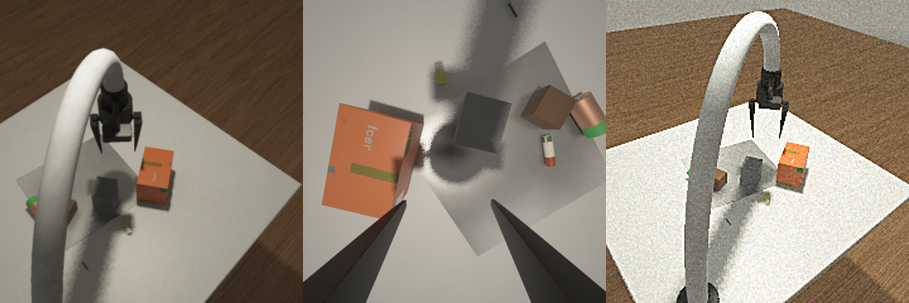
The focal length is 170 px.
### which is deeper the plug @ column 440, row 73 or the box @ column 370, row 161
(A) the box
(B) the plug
B

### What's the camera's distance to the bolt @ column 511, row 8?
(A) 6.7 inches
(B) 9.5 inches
B

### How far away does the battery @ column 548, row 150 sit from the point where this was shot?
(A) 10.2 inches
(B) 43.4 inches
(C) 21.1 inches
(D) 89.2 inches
A

